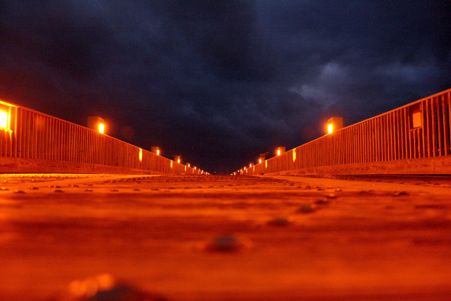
Estimate depth: the wooden plank at pixel (440,125). approx. 3.92 m
length the wooden plank at pixel (440,125) please approx. 0.85 m
